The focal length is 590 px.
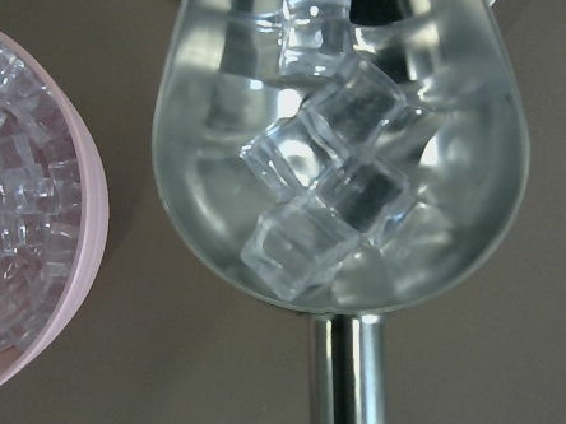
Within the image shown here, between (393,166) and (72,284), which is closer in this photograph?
(393,166)

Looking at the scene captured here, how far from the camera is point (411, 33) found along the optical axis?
175 millimetres

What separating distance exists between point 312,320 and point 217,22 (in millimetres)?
90

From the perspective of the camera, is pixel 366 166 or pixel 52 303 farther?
pixel 52 303

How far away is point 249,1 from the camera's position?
17.2 cm

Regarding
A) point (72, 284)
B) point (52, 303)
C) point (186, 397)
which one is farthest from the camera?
point (186, 397)

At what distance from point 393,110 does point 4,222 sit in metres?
0.248

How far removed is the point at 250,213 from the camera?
0.150m

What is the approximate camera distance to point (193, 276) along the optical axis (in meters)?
0.362

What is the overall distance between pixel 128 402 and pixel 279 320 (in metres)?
0.105

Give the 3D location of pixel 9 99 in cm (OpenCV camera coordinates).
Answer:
(-14.1, -5.8, 30.7)

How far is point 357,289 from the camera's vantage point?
13.5cm

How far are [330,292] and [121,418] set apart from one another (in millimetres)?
272

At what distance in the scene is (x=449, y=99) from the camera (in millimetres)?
168

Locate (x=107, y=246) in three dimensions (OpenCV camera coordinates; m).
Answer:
(-0.109, 0.021, 0.370)

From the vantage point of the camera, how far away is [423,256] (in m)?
0.139

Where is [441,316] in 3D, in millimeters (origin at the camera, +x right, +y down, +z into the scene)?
(93, 61, 342)

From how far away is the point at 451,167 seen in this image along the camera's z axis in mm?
157

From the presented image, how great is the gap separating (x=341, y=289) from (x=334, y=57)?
0.232 feet

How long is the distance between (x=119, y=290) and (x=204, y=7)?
23.8cm

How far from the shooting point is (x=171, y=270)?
363 millimetres

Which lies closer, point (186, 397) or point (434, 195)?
point (434, 195)

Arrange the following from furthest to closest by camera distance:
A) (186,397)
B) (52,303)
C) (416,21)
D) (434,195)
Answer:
1. (186,397)
2. (52,303)
3. (416,21)
4. (434,195)
